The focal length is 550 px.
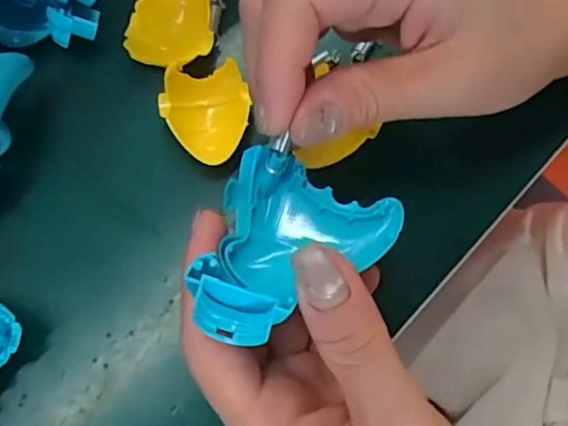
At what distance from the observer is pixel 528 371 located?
36.1 centimetres

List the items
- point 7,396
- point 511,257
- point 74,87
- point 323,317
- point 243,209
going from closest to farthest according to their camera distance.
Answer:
point 323,317
point 243,209
point 7,396
point 74,87
point 511,257

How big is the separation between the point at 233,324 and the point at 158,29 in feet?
0.512

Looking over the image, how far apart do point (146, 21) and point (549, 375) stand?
327 mm

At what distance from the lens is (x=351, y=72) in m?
0.175

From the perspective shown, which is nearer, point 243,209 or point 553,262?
point 243,209

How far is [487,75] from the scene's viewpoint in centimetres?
17.7

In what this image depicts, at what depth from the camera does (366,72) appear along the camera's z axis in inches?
6.91

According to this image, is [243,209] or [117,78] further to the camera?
[117,78]

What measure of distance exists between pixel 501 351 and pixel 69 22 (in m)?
0.313

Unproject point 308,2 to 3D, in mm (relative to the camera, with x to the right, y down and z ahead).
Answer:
(7, -58, 151)

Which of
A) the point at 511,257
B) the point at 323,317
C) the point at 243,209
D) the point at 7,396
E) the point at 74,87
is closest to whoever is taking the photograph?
the point at 323,317

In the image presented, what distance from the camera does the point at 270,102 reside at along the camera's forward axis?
0.167m

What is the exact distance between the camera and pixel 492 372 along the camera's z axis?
36.0cm

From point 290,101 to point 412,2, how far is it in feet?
0.147

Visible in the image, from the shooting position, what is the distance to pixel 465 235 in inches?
9.55

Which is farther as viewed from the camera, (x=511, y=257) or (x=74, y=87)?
(x=511, y=257)

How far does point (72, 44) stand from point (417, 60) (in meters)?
0.163

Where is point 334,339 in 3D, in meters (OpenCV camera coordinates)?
(0.014, 0.035, 0.153)

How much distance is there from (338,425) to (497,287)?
0.736 feet

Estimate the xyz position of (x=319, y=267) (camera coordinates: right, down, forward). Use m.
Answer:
(0.010, 0.015, 0.151)

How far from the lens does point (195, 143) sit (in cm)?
23.5

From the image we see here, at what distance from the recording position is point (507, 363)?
358mm
